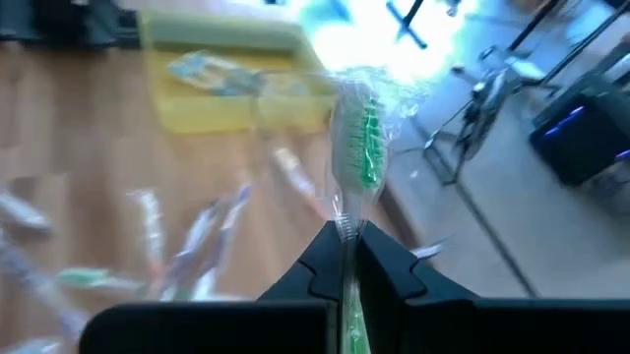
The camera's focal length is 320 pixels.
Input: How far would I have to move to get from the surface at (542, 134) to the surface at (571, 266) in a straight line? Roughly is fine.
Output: The distance is about 110 centimetres.
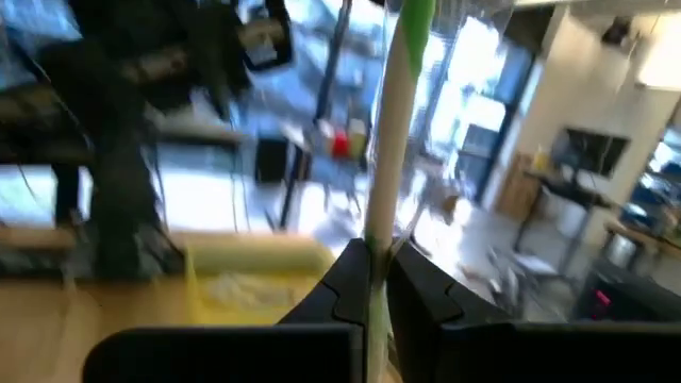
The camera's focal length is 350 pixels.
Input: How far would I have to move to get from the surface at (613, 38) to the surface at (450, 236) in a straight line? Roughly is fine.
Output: The distance is about 292 centimetres.
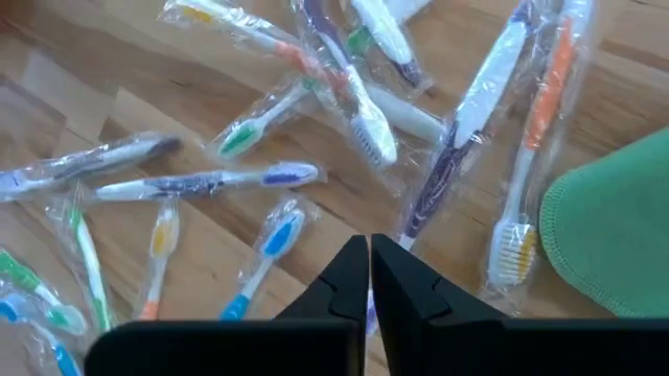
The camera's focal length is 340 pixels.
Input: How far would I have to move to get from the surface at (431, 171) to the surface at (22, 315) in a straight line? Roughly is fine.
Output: The distance is about 33 centimetres.
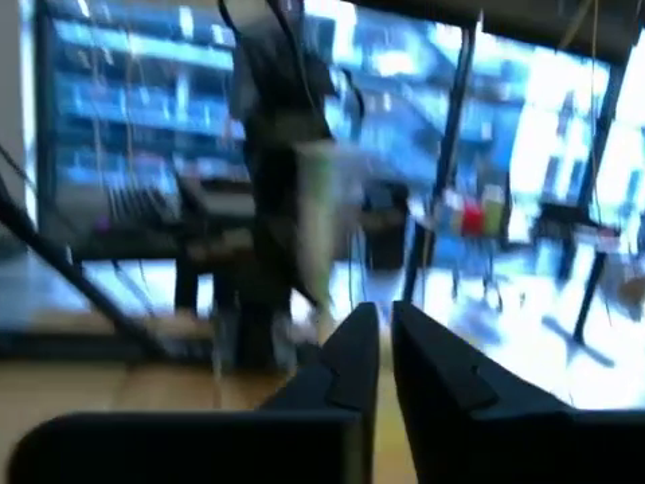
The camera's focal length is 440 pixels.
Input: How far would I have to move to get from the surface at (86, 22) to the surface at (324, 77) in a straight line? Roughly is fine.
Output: The distance is about 352 centimetres.
